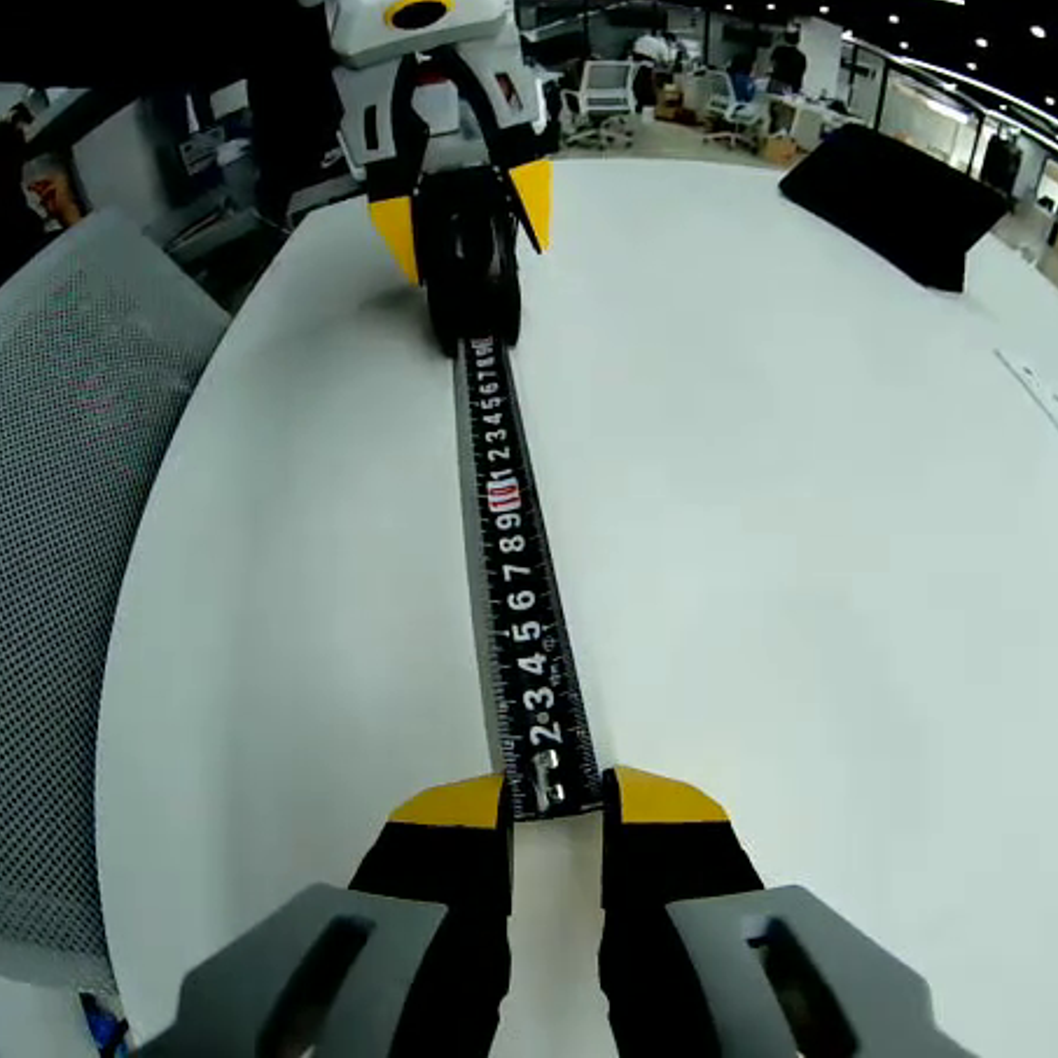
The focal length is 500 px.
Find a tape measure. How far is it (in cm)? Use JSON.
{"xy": [531, 678], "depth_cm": 13.2}
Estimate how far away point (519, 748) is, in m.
0.12
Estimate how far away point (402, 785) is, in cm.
12.7
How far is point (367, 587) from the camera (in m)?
0.17
